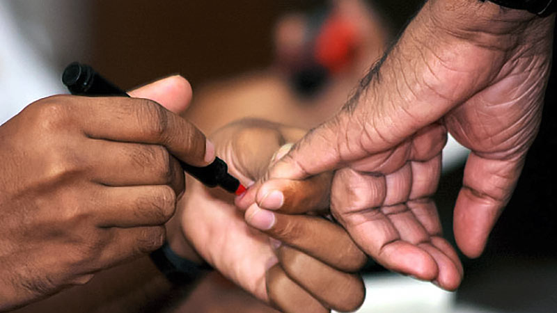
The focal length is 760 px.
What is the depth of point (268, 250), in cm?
54.5
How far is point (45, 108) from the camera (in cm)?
39.2
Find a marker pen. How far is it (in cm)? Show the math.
Position in the image: (104, 87)
Opposite edges: (66, 67), (240, 194)
Size in pixels = sqrt((240 - 66)^2 + (194 - 67)^2) = 215 px
Actual size ≈ 11.2 cm
Depth = focal length * actual size / size in pixels = 760 * 11.2 / 215 = 39.6 cm
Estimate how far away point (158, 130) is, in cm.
40.2
